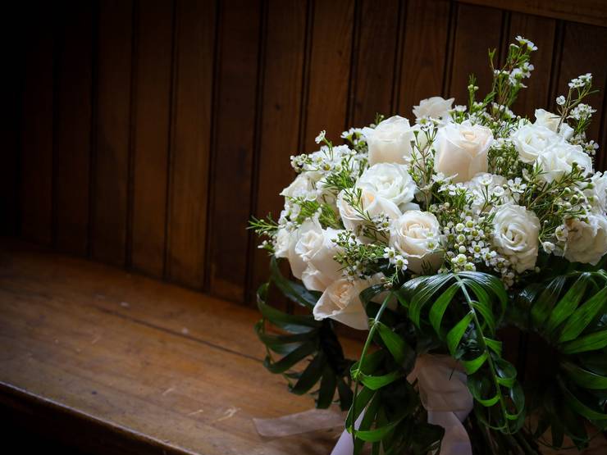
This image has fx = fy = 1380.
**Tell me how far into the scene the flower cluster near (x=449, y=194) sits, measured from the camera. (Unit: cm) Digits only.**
122.4

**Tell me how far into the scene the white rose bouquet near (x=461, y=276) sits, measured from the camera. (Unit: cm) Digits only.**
120.3

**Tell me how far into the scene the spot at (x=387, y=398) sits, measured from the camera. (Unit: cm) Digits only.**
128.0

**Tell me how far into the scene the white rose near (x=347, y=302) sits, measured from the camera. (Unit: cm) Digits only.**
125.5

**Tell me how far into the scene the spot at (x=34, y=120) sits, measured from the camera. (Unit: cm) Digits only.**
185.5

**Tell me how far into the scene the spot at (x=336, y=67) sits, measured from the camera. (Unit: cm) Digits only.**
160.9

